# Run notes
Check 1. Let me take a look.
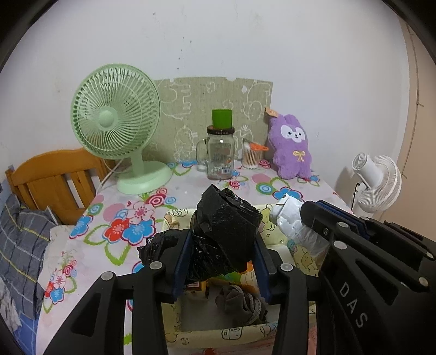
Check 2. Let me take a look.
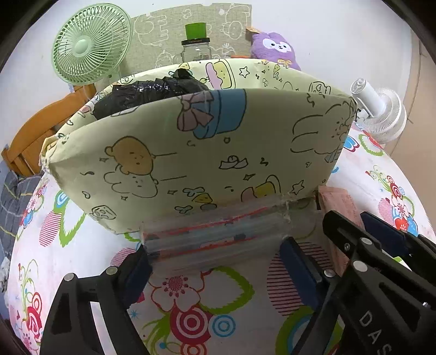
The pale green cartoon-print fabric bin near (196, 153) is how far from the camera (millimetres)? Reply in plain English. The pale green cartoon-print fabric bin near (196, 153) sits about 74 mm away.
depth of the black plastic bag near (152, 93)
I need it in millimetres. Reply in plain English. Looks like 89 mm.
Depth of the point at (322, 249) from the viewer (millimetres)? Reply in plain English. Approximately 110 mm.
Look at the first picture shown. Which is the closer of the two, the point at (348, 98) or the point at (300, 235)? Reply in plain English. It's the point at (300, 235).
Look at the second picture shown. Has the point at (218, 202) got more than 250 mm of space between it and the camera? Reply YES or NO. NO
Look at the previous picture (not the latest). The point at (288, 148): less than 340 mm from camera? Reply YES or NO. NO
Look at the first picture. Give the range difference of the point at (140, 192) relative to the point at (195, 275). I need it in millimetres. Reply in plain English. Around 300 mm deeper.
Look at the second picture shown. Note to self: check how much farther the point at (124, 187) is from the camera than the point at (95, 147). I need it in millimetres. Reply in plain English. Around 24 mm, I think.
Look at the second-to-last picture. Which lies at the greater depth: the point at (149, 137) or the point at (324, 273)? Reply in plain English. The point at (149, 137), by depth.
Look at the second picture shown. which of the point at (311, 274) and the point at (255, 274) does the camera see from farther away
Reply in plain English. Farther: the point at (255, 274)
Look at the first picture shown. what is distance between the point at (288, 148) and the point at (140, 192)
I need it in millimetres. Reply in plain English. They're about 432 mm apart.
